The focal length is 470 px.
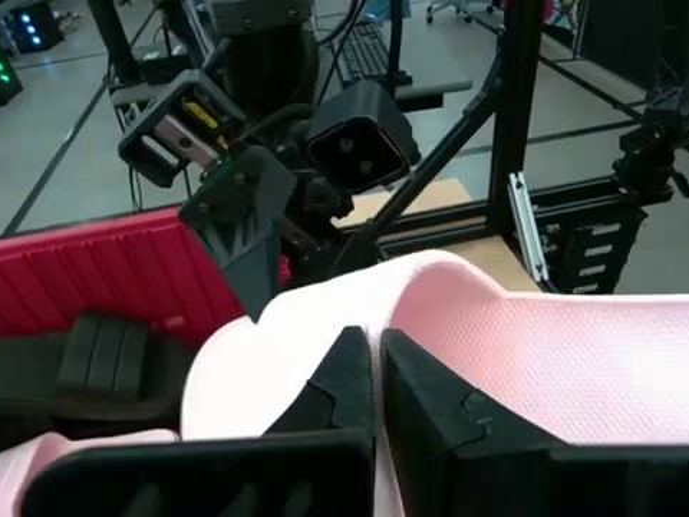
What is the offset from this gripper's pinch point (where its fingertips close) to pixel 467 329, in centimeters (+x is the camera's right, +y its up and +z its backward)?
(3.3, -0.3, -4.6)

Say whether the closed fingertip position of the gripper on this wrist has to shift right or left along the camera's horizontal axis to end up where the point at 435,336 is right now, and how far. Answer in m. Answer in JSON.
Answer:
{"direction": "right", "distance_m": 0.021}

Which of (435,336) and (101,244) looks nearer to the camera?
(435,336)

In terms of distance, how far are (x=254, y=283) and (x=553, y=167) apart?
2.638 metres

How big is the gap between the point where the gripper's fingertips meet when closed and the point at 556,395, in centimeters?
8.1

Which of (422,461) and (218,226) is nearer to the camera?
(422,461)

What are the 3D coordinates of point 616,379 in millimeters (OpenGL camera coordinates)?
(90, -40, -155)

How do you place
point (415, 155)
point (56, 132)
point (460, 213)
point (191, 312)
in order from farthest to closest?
point (56, 132), point (460, 213), point (191, 312), point (415, 155)

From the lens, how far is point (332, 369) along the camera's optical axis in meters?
0.082

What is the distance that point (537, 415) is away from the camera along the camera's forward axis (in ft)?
0.503

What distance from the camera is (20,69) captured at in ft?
16.055

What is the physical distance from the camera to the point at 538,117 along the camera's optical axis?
2.964 m

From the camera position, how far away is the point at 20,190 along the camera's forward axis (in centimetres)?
289.4

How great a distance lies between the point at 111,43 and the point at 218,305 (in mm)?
757

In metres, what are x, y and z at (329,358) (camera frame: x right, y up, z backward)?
(-0.003, -0.019, -0.087)

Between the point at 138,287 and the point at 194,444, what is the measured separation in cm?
51.4

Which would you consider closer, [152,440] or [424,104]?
[152,440]

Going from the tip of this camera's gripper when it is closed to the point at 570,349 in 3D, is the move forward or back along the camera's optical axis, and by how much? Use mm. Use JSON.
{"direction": "forward", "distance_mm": 49}

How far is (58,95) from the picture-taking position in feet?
13.666

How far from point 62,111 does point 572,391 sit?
4.615 m

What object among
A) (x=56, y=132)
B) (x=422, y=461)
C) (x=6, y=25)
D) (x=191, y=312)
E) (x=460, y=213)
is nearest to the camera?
(x=422, y=461)

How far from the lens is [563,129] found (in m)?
2.805

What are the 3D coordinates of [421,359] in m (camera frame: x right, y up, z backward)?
(0.014, -0.019, -0.087)

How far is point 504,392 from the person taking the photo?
15.4 centimetres

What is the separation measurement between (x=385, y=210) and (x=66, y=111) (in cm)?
414.2

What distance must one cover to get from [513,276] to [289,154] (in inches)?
19.15

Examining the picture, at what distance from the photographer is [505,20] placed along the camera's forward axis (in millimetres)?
520
